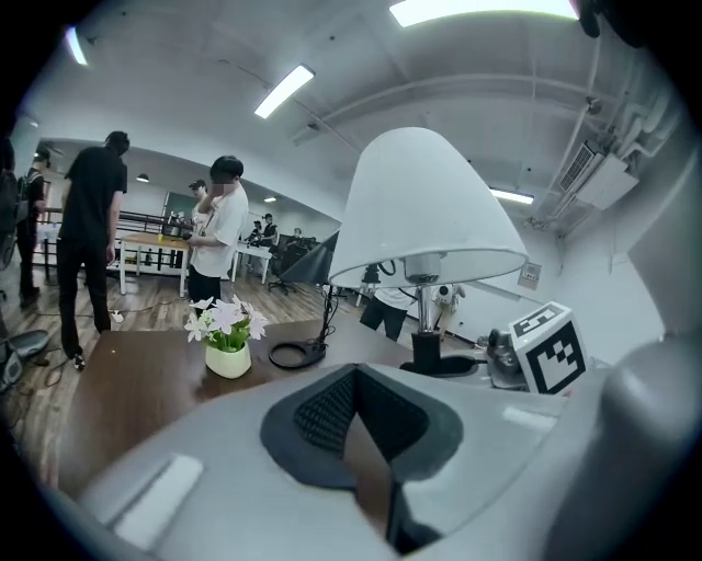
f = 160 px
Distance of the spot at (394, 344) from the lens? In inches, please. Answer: Approximately 32.4 in.
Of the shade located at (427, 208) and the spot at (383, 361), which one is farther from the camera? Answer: The spot at (383, 361) lies farther out.
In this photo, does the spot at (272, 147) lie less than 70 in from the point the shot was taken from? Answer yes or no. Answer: No.
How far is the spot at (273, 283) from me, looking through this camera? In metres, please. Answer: Around 3.462 m.
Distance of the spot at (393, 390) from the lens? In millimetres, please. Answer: Looks like 70 mm.
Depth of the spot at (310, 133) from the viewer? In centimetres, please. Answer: 252.4 cm, roughly.
